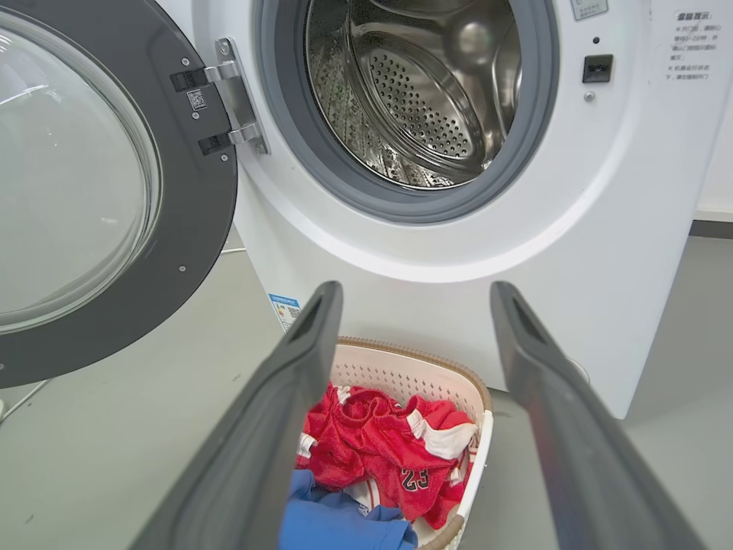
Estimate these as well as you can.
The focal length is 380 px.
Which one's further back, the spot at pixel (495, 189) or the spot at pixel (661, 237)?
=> the spot at pixel (495, 189)
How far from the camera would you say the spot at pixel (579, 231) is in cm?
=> 36.7 centimeters
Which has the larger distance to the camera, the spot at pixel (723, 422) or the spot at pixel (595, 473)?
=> the spot at pixel (723, 422)
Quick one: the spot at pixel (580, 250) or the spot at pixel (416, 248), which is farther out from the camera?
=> the spot at pixel (416, 248)
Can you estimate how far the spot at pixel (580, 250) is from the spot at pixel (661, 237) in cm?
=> 7.5 centimeters
